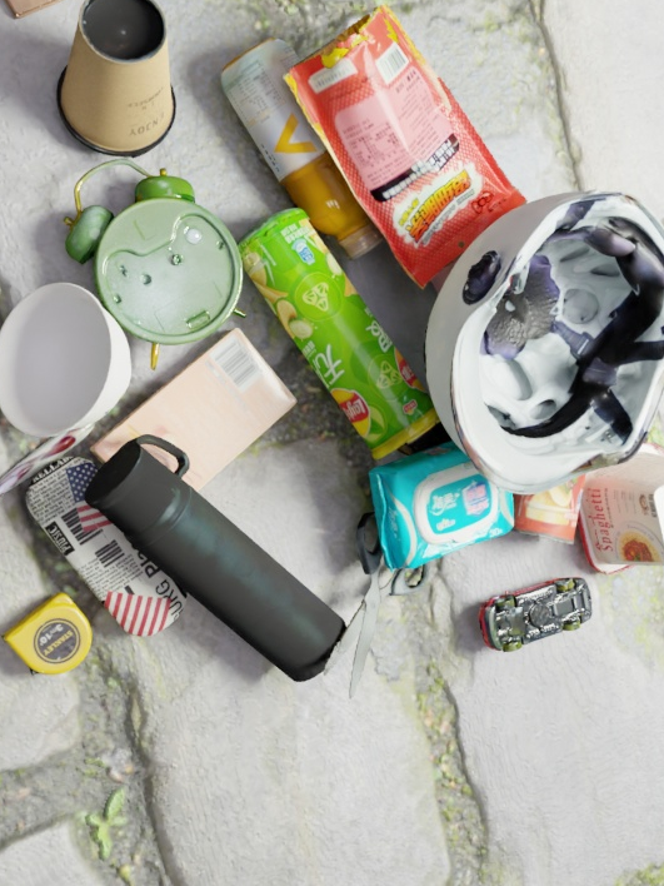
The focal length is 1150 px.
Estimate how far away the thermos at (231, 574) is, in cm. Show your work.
Opposite edges: (103, 464), (326, 665)
Physical size across the view ≈ 24.4 cm
Size in the image = √((326 - 103)² + (665 - 464)²) = 300 px
Depth = focal length · physical size / size in the image = 1150 · 24.4 / 300 = 93.5 cm
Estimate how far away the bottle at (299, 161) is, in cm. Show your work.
Opposite edges: (247, 49), (353, 258)
Physical size across the view ≈ 19.8 cm
Size in the image = √((353 - 247)² + (258 - 49)²) = 234 px
Depth = focal length · physical size / size in the image = 1150 · 19.8 / 234 = 97.3 cm
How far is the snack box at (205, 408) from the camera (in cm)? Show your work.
Opposite edges: (100, 461), (247, 336)
Physical size across the view ≈ 16.1 cm
Size in the image = √((247 - 100)² + (461 - 336)²) = 193 px
Depth = focal length · physical size / size in the image = 1150 · 16.1 / 193 = 95.9 cm
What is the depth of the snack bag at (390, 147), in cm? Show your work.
Opposite edges: (329, 42), (469, 246)
Physical size across the view ≈ 20.5 cm
Size in the image = √((469 - 329)² + (246 - 42)²) = 247 px
Depth = focal length · physical size / size in the image = 1150 · 20.5 / 247 = 95.4 cm
